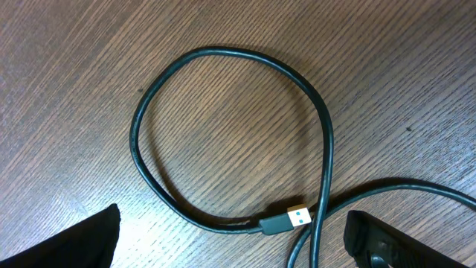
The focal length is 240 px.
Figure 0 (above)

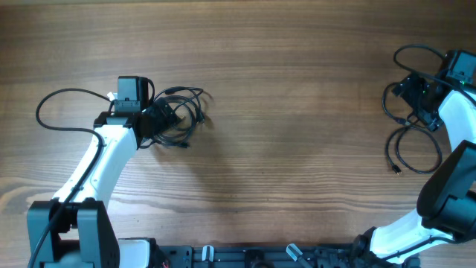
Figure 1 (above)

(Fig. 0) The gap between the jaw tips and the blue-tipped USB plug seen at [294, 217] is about 6.5 cm.
